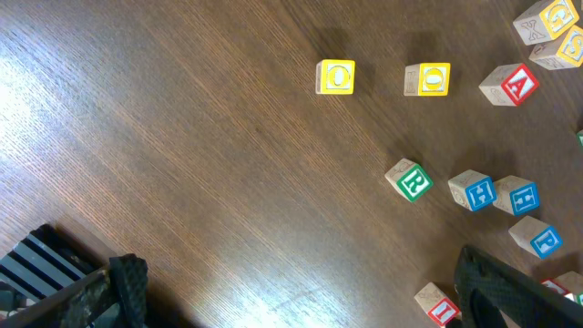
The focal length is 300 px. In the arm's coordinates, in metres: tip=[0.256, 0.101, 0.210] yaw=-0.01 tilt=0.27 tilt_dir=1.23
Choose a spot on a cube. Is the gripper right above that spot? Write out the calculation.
Cube: pixel (428, 74)
Going straight down, the gripper lands at: (272, 154)
Gap right in the image ≈ 0.146 m
Gap up in the image ≈ 0.081 m
Image right, in the arm's axes = (cos(yaw), sin(yaw)) = (cos(-0.01), sin(-0.01)) = (1.000, -0.010)
Image up, in the arm's axes = (-sin(yaw), cos(yaw)) = (0.010, 1.000)
Move = gap right · image right + gap up · image up = 0.146 · (1.000, -0.010) + 0.081 · (0.010, 1.000) = (0.147, 0.080) m
Goal = tip + move = (0.256, 0.101) + (0.147, 0.080) = (0.403, 0.181) m
Length of the move = √(0.147² + 0.080²) = 0.167 m
Lined up (within 0.02 m)? 0.167 ≥ 0.02, so no
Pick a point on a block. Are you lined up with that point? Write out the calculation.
Block: pixel (535, 236)
Going straight down, the gripper lands at: (272, 154)
Gap right in the image ≈ 0.294 m
Gap up in the image ≈ -0.090 m
Image right, in the arm's axes = (cos(yaw), sin(yaw)) = (cos(-0.01), sin(-0.01)) = (1.000, -0.010)
Image up, in the arm's axes = (-sin(yaw), cos(yaw)) = (0.010, 1.000)
Move = gap right · image right + gap up · image up = 0.294 · (1.000, -0.010) + (-0.090) · (0.010, 1.000) = (0.293, -0.093) m
Goal = tip + move = (0.256, 0.101) + (0.293, -0.093) = (0.549, 0.008) m
Length of the move = √(0.293² + (-0.093)²) = 0.307 m
Lined up (within 0.02 m)? 0.307 ≥ 0.02, so no
